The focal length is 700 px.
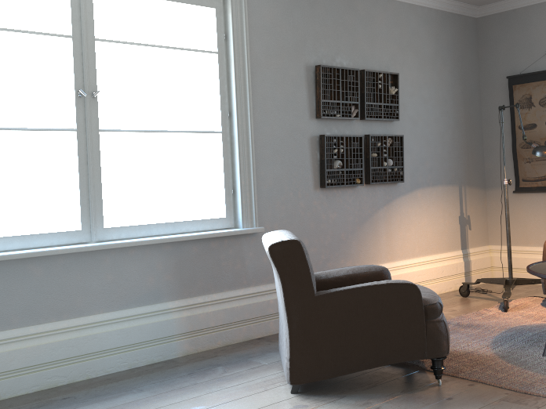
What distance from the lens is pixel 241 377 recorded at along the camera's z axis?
3.95m

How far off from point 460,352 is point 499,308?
1412 mm

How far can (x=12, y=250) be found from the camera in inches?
150

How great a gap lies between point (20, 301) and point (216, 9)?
2385mm

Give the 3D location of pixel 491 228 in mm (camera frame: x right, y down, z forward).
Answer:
(2177, 235, 7152)

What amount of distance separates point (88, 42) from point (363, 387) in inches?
99.6

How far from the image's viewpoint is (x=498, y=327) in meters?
4.82

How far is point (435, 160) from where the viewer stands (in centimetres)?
657

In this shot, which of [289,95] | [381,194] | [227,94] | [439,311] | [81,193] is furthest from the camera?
[381,194]

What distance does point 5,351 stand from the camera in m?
3.68

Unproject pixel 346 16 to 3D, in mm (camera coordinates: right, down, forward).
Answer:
(602, -1552, 5724)

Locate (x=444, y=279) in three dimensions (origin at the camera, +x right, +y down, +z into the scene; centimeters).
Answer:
(157, 69, 657)

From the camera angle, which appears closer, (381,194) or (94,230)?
(94,230)

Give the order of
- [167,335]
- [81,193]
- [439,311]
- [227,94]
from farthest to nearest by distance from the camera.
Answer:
[227,94] → [167,335] → [81,193] → [439,311]

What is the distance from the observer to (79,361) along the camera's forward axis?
3.98 m

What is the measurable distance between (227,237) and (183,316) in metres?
0.63

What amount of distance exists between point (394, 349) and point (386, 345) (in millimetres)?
44

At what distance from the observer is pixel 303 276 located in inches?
140

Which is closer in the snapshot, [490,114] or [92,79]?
[92,79]

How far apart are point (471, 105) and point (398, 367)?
147 inches

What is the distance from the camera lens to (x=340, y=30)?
5.67 metres

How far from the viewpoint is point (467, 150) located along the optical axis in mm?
6946

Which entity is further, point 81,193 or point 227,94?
point 227,94
